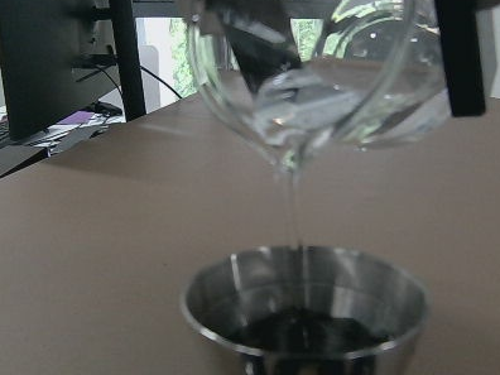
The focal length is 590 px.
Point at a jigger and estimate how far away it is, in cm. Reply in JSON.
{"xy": [309, 327], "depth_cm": 11.4}
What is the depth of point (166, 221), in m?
0.66
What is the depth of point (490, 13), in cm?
13.1
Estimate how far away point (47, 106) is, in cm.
94.2
